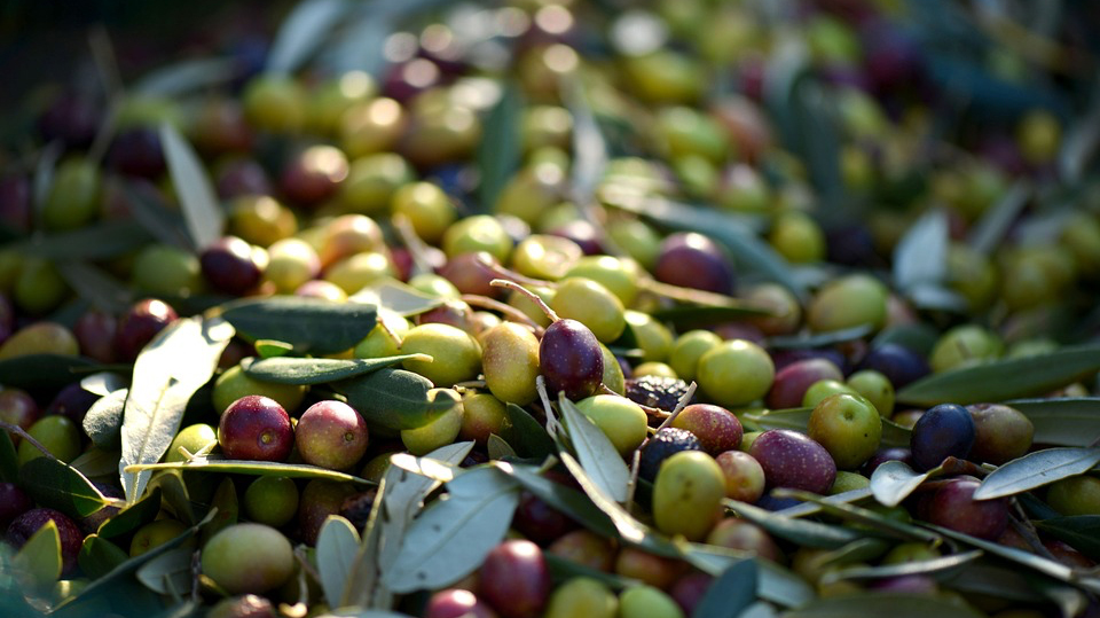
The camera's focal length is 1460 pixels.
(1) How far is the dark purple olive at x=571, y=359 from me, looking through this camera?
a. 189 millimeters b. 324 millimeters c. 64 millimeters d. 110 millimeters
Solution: b
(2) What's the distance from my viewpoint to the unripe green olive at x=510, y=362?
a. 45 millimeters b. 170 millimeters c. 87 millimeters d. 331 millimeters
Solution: d
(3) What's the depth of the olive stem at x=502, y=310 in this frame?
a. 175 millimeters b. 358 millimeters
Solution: b
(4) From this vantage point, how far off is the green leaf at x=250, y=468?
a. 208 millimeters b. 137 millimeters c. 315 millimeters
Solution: c
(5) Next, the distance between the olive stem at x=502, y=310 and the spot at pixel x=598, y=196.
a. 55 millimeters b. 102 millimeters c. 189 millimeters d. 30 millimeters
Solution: b
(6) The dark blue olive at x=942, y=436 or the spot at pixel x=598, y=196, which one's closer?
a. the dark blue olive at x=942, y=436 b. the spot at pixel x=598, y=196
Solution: a
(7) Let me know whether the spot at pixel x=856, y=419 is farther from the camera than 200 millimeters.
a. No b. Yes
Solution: b
